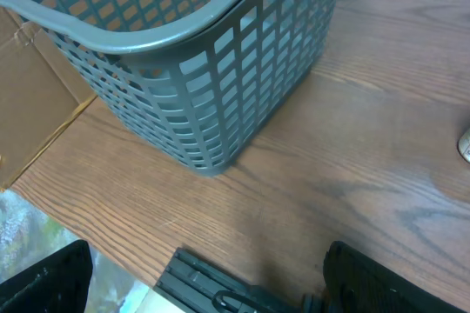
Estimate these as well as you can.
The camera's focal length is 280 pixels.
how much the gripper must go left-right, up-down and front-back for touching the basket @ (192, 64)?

My fingers reach the basket @ (192, 64) once I move 0.010 m to the left, 0.038 m up and 0.167 m forward.

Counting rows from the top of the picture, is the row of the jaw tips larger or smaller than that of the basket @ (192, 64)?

The row number is larger for the jaw tips.

